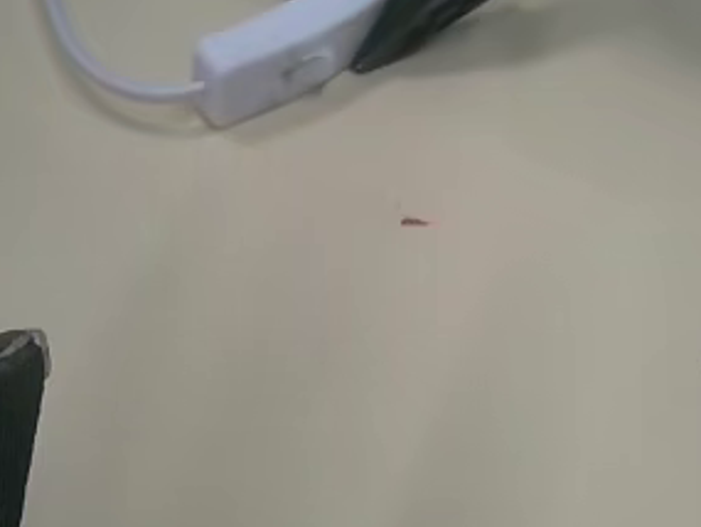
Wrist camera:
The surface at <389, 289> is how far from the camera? The surface at <389, 289> sits about 9.3 in away.
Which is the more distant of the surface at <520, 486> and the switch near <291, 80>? It would be the switch near <291, 80>.
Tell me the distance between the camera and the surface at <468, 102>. I'd estimate 10.7 in.
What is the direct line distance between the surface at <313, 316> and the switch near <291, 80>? Around 2.8 in, point to point.
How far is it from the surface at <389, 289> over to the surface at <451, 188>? 1.4 in
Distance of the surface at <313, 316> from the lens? About 9.0 in from the camera.
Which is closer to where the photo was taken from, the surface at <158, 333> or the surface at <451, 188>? The surface at <158, 333> is nearer.
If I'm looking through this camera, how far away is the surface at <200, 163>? Roughly 9.9 in.
